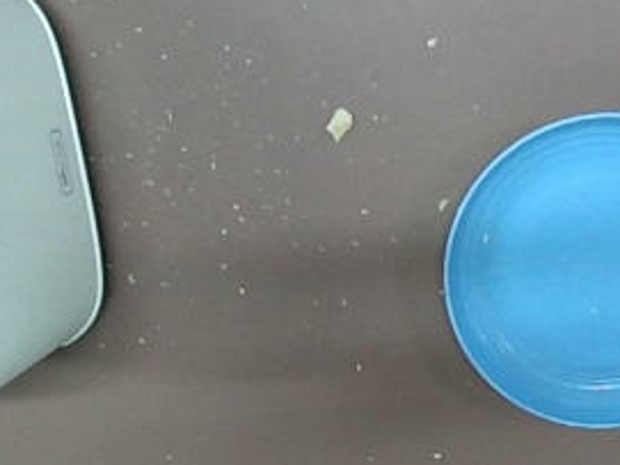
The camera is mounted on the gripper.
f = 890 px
distance from the blue plate @ (605, 271) to the surface at (234, 134) in inches? Answer in a sentence.

I get 9.7 inches.

Distance between the surface at (65, 347) and the surface at (117, 388) please
Use inches. Tell me briefly.

Approximately 1.7 inches.

Can you tell me whether the blue plate @ (605, 271) or the surface at (81, 463) is closer to the camera? Answer in a sentence.

The closer one is the blue plate @ (605, 271).

How far is the surface at (458, 404) to the surface at (332, 79) in inches? Tell me briefly.

About 8.8 inches apart.

How far apart, point to point, are the surface at (81, 463) and the surface at (136, 191) in inches? Tell me briefly.

~7.4 inches

Estimate the distance between the camera and the surface at (136, 191). Use inches. Tell me briefly.

Maybe 22.9 inches.

How much distance separates the camera from the surface at (458, 404) in inches? Tell me briefly.

22.7 inches or so.

